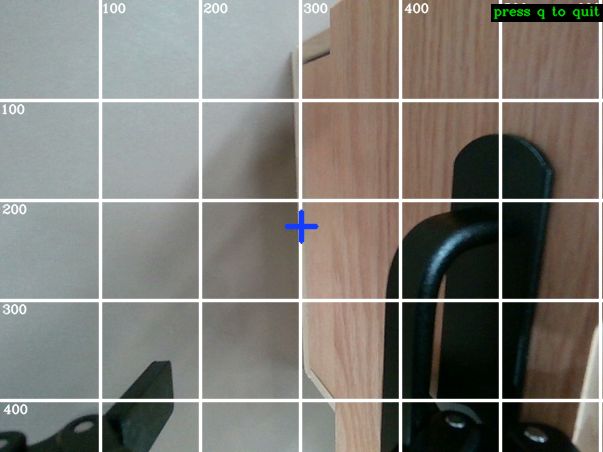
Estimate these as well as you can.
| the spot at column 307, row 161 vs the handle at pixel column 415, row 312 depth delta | 23.1 cm |
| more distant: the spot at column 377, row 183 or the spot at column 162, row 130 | the spot at column 162, row 130 |
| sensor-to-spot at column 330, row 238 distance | 31.1 cm |
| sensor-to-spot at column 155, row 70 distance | 28.5 cm |
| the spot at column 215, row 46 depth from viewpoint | 29.8 cm |
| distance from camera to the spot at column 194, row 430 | 37.5 cm |
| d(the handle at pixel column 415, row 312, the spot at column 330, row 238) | 21.4 cm |
